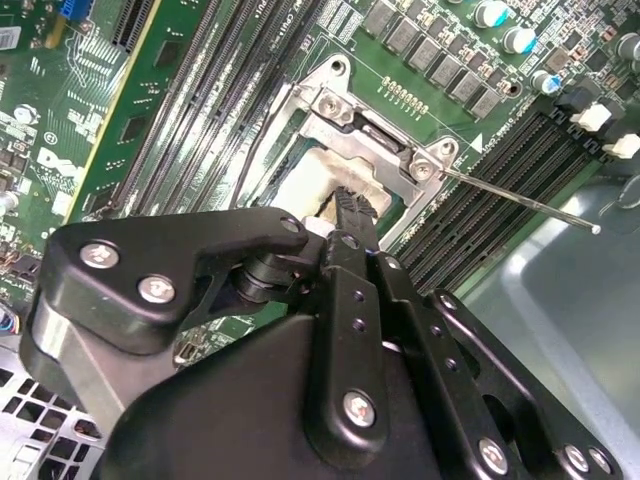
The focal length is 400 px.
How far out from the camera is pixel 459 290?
0.661ft

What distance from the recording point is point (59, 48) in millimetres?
143

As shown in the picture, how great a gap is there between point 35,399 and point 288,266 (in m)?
0.23

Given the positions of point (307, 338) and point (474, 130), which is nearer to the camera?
point (307, 338)

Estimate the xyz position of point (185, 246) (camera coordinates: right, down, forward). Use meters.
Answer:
(-0.027, 0.002, 0.082)

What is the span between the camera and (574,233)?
0.571 ft

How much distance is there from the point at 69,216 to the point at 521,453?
155 mm

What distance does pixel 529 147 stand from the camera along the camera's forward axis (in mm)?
161

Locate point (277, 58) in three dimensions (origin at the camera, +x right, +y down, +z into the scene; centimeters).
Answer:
(-1.5, -6.6, 14.5)

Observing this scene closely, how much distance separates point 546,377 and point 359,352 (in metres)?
0.11

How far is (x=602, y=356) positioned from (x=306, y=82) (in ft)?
0.48

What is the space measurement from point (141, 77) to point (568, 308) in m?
0.18

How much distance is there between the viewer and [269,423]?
61mm

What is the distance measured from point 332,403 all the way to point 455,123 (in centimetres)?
13.3

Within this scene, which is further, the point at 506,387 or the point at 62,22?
the point at 62,22

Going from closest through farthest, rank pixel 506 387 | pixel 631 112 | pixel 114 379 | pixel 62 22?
pixel 114 379, pixel 506 387, pixel 62 22, pixel 631 112

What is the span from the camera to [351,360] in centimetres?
7.2

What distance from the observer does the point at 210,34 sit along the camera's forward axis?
0.14 m

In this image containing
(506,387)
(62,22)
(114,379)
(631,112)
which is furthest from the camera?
(631,112)

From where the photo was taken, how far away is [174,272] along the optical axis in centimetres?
7.4

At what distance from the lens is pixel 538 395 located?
9.4cm

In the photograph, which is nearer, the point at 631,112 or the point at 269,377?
the point at 269,377

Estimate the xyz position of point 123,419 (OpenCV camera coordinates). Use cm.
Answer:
(-2.7, 2.5, 5.4)
